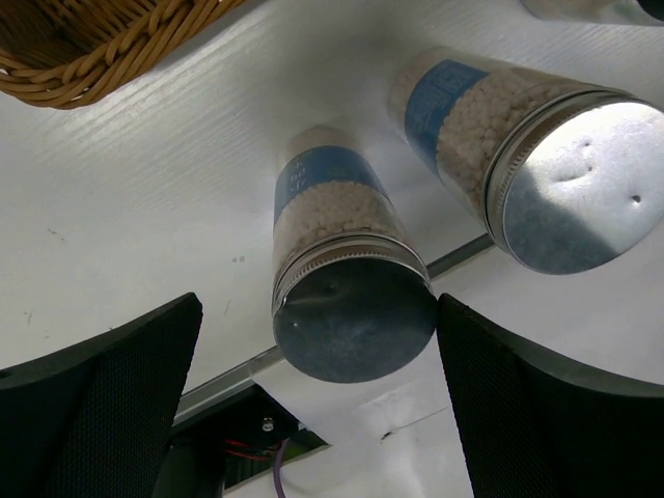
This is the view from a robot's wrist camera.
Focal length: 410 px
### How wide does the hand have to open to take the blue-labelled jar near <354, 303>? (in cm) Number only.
5.3

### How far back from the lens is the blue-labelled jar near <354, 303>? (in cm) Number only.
13.1

